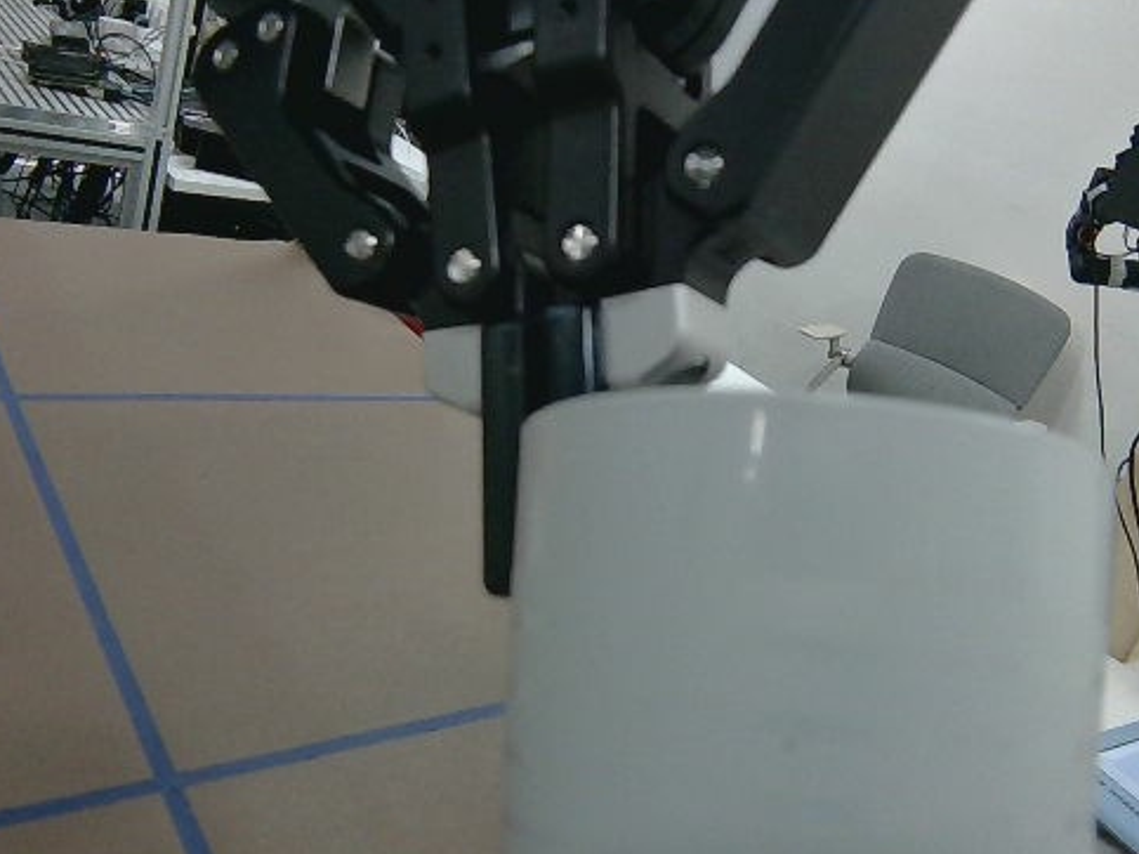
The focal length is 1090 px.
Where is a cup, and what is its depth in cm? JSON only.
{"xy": [805, 701], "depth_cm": 10.6}
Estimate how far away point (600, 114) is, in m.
0.146
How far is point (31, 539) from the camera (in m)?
0.648
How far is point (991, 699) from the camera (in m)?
0.110
